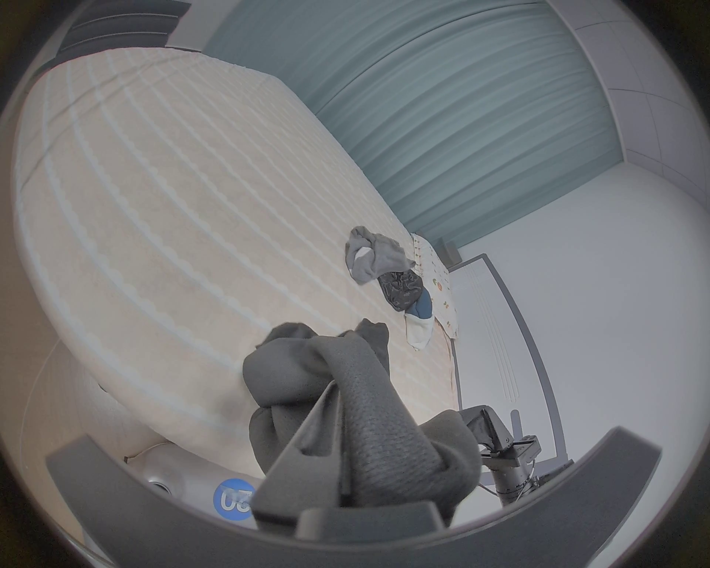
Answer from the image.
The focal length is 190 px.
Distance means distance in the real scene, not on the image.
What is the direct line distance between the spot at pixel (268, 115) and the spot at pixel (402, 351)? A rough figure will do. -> 0.97 metres
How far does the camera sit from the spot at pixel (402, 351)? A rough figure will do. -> 0.58 metres
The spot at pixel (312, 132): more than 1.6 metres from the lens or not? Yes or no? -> no
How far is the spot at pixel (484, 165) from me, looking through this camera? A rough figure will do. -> 1.18 metres
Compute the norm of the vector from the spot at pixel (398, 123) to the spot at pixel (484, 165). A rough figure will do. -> 0.75 metres
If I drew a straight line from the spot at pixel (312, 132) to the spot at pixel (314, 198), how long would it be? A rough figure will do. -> 0.57 metres
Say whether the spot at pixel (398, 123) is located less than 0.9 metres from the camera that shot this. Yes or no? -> no
